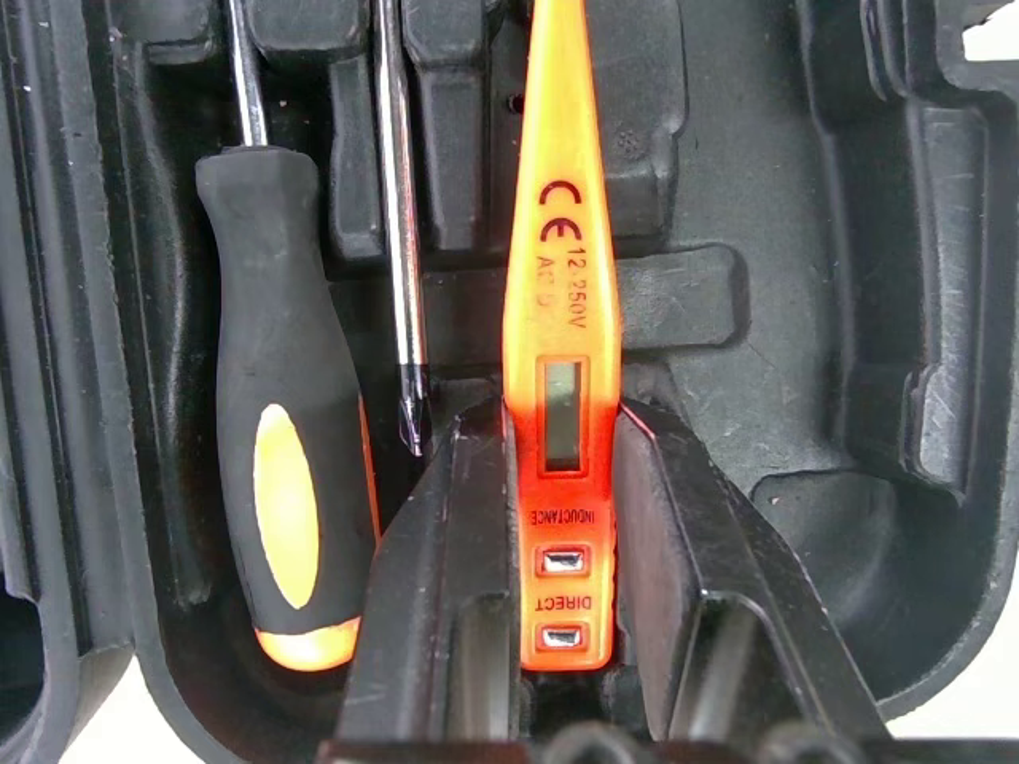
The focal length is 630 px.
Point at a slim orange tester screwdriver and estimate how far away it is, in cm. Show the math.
Location: (556, 319)
Edge pixels: (502, 335), (621, 335)
Apparent size = 621 − 502 = 119 px
True size ≈ 1.7 cm
Depth = focal length × true size ÷ apparent size = 630 × 1.7 ÷ 119 = 9.0 cm
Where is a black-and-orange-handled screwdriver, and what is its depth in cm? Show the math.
Location: (287, 462)
Edge pixels: (219, 341), (339, 327)
Apparent size = √((339 − 219)² + (341 − 327)²) = 121 px
True size ≈ 1.8 cm
Depth = focal length × true size ÷ apparent size = 630 × 1.8 ÷ 121 = 9.4 cm
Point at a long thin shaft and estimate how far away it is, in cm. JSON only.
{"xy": [400, 206], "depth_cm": 9.8}
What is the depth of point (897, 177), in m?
0.10
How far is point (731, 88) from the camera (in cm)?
11.3
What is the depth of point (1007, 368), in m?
0.10
